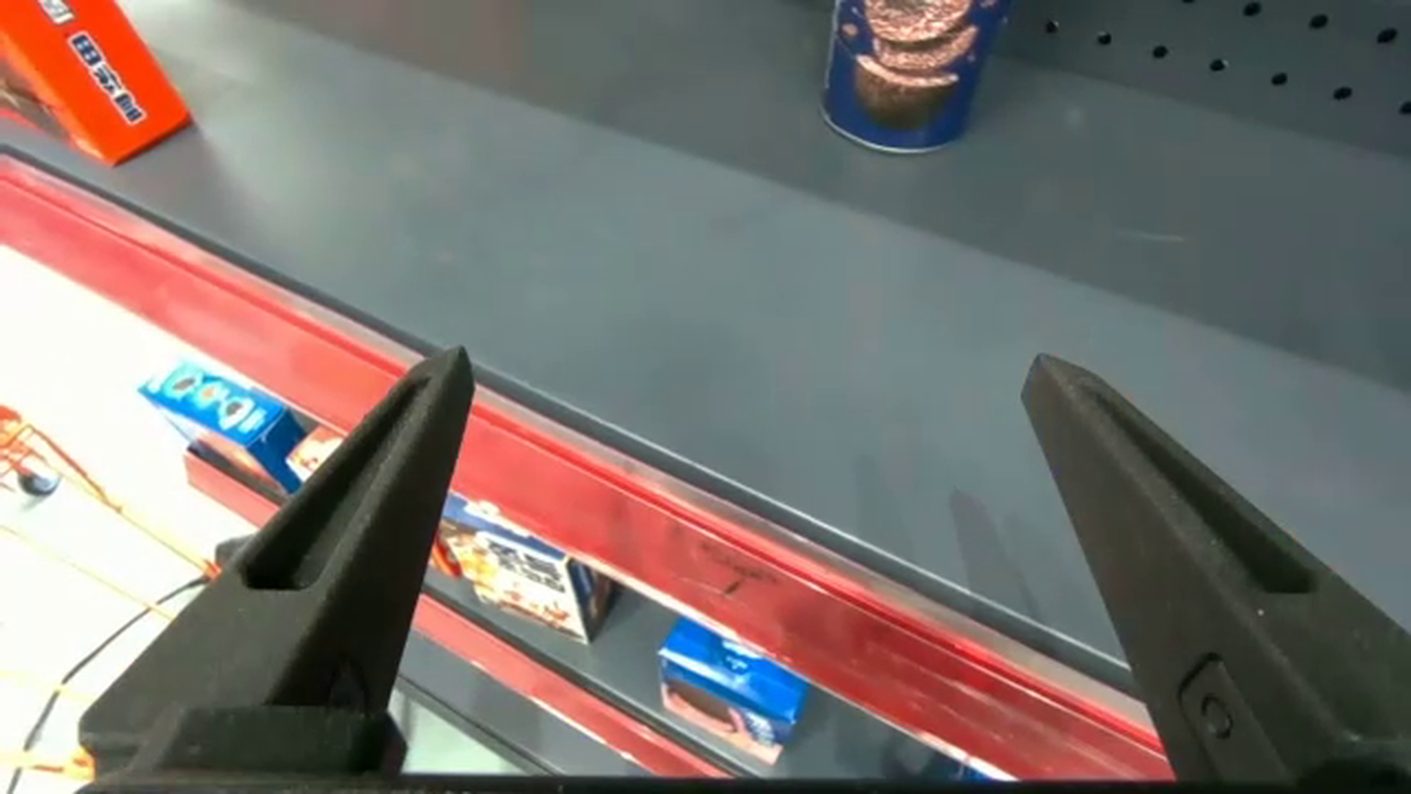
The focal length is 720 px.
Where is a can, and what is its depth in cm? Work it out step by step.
Location: (913, 45)
Edges: (825, 76), (979, 76)
Size in pixels = 979 − 825 = 154 px
Actual size ≈ 6.6 cm
Distance = focal length × actual size / size in pixels = 720 × 6.6 / 154 = 30.9 cm
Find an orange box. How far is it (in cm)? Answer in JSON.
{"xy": [84, 87], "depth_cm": 28.6}
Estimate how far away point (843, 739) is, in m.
0.546
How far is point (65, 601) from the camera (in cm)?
116.4
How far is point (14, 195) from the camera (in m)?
0.317
